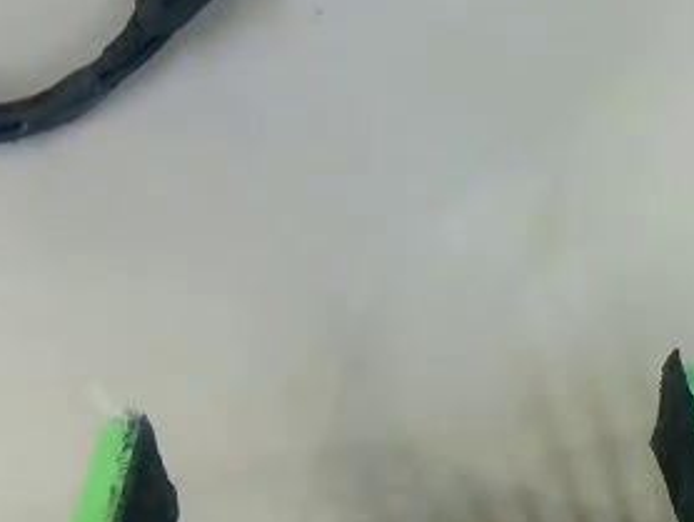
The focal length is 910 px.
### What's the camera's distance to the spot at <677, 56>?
252 mm

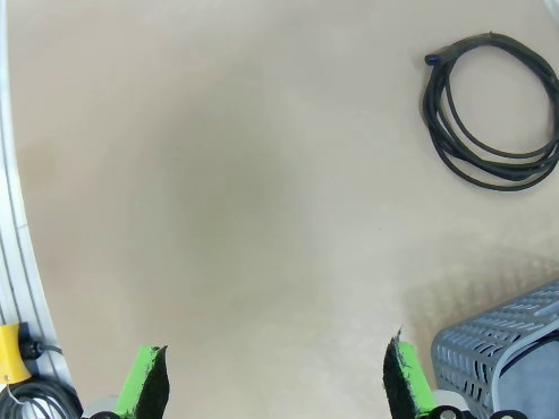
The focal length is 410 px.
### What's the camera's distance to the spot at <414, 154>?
340 mm

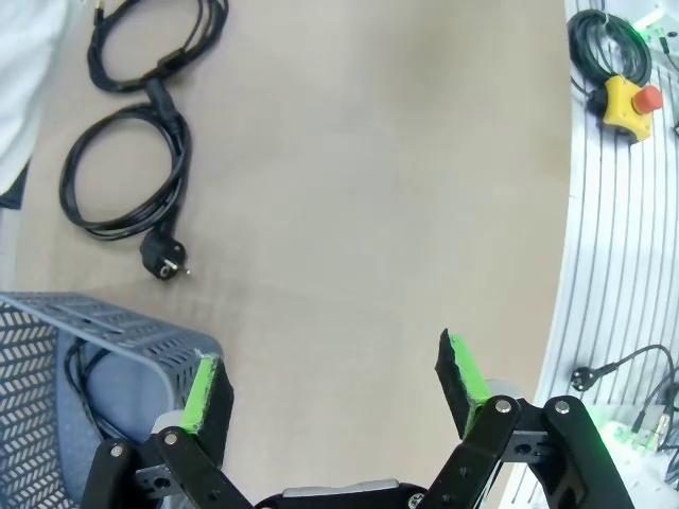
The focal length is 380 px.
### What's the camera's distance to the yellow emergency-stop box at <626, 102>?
407 mm

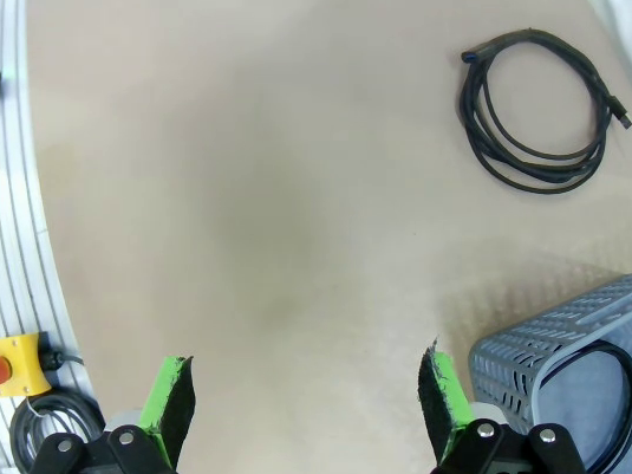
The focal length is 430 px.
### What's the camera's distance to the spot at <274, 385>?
319 mm

